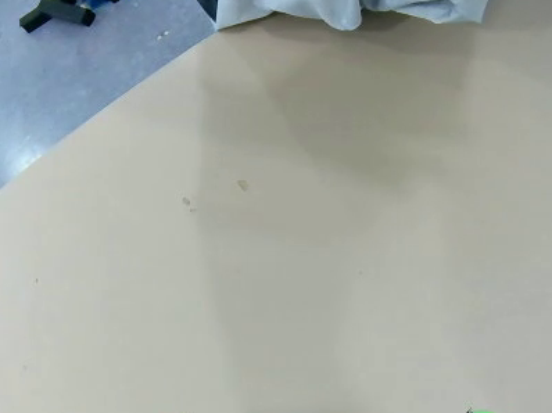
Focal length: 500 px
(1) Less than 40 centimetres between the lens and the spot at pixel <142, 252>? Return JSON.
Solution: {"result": false}
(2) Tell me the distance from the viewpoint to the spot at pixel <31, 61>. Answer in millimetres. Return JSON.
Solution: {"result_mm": 1928}
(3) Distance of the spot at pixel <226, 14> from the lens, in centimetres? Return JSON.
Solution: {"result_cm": 51.8}
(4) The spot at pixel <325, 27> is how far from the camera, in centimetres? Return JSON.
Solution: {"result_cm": 51.7}
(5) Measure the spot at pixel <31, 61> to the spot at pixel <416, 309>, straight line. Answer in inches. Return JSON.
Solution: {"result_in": 80.8}
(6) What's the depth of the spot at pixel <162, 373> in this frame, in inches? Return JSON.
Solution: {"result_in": 16.9}
